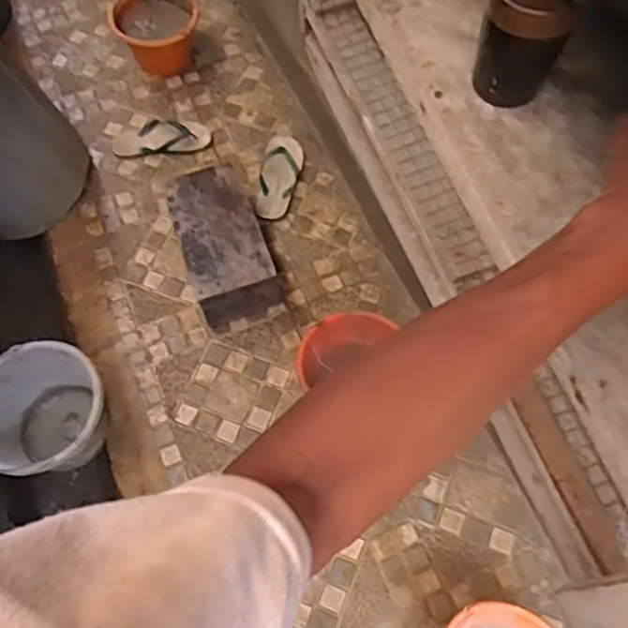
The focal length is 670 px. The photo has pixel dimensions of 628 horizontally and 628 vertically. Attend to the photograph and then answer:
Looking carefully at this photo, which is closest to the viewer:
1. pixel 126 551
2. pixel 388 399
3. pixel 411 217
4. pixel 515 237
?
pixel 126 551

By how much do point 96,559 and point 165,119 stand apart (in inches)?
65.60

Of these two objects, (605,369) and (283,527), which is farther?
(605,369)

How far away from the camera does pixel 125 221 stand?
1659mm

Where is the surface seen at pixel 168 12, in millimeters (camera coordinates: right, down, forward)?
(-390, -806, 1793)

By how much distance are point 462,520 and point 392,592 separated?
201 mm

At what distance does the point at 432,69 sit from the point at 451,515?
1.050m

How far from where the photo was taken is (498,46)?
1.542ft

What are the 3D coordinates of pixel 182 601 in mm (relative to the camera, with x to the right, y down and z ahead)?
(-42, 92, 214)

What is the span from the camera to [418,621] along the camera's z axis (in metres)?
1.285

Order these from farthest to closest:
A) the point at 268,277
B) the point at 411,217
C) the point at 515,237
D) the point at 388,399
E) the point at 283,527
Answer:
the point at 268,277, the point at 411,217, the point at 515,237, the point at 388,399, the point at 283,527

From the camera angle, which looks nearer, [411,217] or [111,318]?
[411,217]

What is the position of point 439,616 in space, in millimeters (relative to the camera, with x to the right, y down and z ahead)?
(240, 579, 1285)

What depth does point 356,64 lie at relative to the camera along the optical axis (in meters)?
0.581

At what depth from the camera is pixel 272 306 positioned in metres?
1.559

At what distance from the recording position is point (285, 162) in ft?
5.558

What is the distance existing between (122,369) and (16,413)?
23.5cm

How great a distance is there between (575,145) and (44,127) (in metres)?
1.288

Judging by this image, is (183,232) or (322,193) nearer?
(183,232)

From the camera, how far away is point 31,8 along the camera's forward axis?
6.295 ft

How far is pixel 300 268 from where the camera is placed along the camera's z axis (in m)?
1.608

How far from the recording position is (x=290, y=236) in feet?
5.366

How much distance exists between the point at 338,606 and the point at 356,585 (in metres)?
0.053
